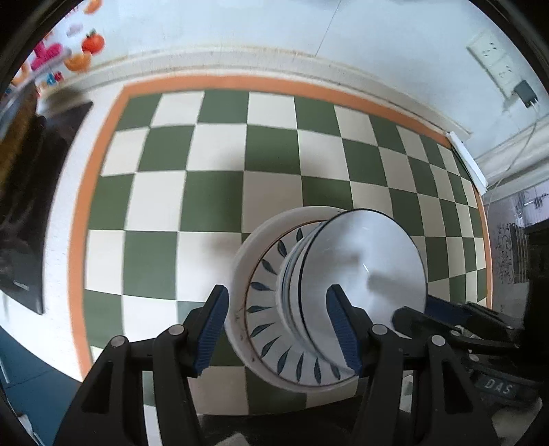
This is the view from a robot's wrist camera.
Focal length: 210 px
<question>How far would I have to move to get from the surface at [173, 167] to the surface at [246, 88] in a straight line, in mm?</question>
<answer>I'd say 195 millimetres.</answer>
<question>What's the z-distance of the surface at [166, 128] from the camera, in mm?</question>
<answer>261 millimetres, roughly.</answer>
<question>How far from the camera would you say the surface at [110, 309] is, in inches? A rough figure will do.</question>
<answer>It's 8 inches away.</answer>
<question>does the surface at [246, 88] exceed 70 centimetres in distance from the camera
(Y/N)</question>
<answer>N</answer>
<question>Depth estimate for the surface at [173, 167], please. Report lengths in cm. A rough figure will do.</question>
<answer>25 centimetres, roughly.</answer>
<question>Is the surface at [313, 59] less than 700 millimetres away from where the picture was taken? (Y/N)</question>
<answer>Y</answer>
